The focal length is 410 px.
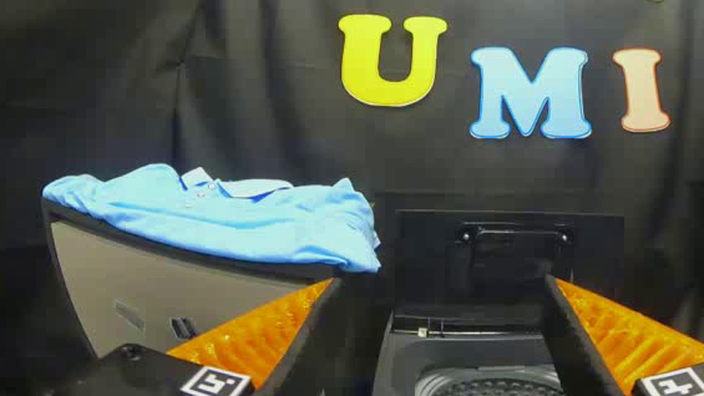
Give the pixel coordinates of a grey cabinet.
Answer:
(146, 301)

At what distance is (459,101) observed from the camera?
3.594ft

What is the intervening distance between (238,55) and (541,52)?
2.948 ft

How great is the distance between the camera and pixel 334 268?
0.365 meters

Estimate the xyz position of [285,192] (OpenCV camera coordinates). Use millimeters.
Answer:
(-93, -6, 568)

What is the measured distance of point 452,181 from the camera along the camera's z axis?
111.6 cm

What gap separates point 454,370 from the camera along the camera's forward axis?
576mm

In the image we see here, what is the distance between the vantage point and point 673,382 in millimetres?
61

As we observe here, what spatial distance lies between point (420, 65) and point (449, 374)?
0.935 metres

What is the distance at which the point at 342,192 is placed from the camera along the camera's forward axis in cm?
55.9

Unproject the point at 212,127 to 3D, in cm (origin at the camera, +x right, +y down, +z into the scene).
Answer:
(-41.8, -21.4, 114.0)

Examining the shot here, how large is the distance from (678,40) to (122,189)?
58.61 inches

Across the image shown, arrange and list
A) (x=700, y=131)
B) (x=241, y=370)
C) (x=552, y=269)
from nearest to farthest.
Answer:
(x=241, y=370) → (x=552, y=269) → (x=700, y=131)

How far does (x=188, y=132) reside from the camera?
3.658 feet

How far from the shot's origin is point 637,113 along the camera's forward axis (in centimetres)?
95.8

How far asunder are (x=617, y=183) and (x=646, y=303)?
1.621 ft

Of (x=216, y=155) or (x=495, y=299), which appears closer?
(x=495, y=299)
